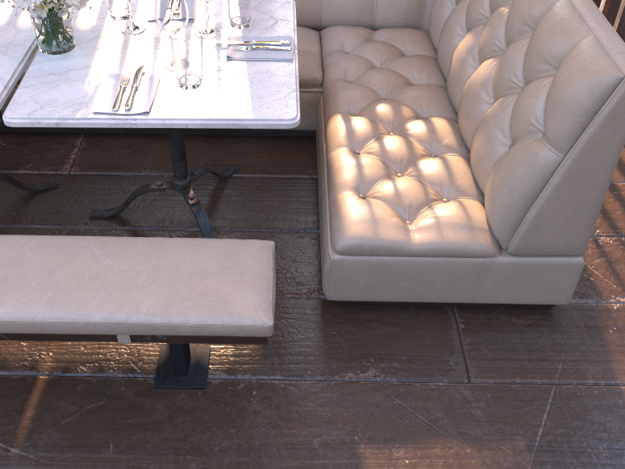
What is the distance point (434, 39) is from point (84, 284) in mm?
1886

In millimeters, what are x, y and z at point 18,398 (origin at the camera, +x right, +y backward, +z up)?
(-825, -1992, -461)

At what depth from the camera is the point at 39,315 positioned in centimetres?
172

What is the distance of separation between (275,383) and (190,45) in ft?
3.21

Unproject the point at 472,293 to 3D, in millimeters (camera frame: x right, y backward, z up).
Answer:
(492, -2226, -181)

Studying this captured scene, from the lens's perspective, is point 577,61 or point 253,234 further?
point 253,234

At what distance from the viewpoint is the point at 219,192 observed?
2.71 meters

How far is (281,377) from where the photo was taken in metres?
2.09

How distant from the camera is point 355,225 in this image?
2117 millimetres

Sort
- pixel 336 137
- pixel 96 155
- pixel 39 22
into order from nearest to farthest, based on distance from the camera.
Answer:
pixel 39 22 → pixel 336 137 → pixel 96 155

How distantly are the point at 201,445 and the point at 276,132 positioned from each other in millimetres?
1461

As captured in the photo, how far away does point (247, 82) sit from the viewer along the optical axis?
2017mm

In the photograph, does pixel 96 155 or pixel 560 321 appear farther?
pixel 96 155

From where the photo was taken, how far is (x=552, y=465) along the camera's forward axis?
6.28 feet

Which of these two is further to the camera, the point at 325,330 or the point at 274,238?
the point at 274,238

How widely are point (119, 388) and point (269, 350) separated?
448mm

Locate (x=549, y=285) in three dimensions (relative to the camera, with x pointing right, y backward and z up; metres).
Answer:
(0.72, -2.21, -0.15)

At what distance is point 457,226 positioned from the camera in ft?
7.02

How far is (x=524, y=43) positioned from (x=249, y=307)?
1.18 metres

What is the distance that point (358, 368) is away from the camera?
2.12 m

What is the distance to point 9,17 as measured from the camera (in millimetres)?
2285

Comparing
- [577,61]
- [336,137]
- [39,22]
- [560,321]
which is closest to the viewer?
[577,61]

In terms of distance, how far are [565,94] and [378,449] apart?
105 centimetres
